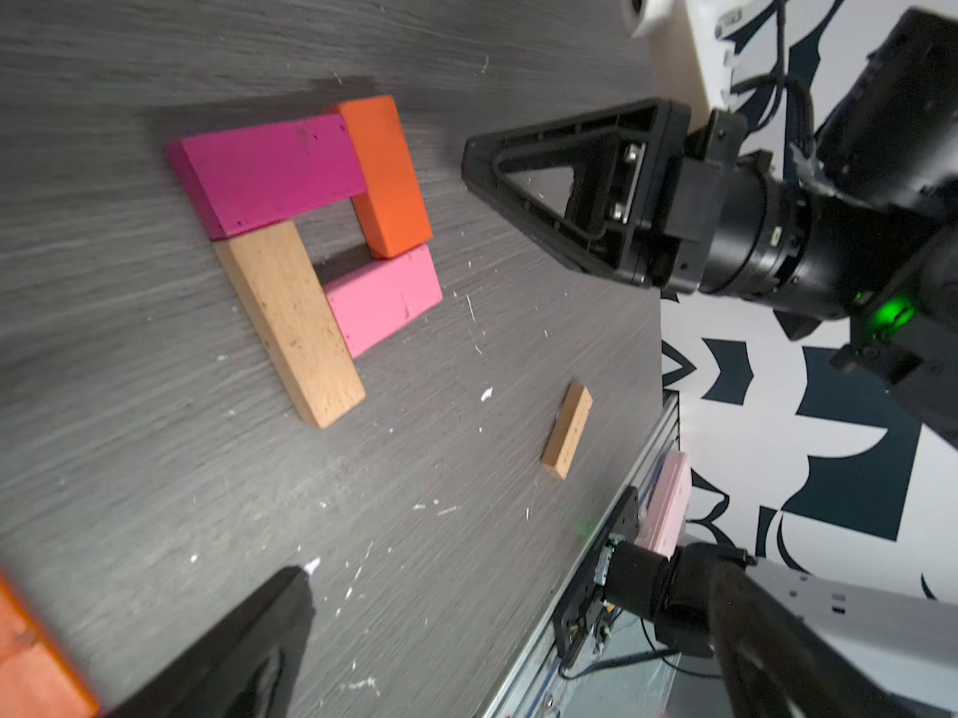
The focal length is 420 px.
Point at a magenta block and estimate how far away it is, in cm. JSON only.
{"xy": [274, 174], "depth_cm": 14.7}
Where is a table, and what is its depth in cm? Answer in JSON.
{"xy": [87, 418], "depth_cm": 12.4}
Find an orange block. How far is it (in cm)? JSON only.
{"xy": [387, 174], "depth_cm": 18.6}
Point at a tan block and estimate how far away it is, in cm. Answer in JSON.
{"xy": [292, 322], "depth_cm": 15.8}
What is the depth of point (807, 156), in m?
0.20
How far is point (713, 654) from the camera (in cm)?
36.0
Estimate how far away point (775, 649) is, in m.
0.07
